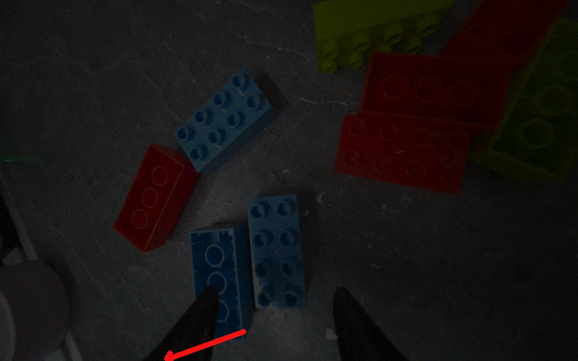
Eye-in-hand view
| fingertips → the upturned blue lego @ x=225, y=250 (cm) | 5 |
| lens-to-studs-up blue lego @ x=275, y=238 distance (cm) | 12 |
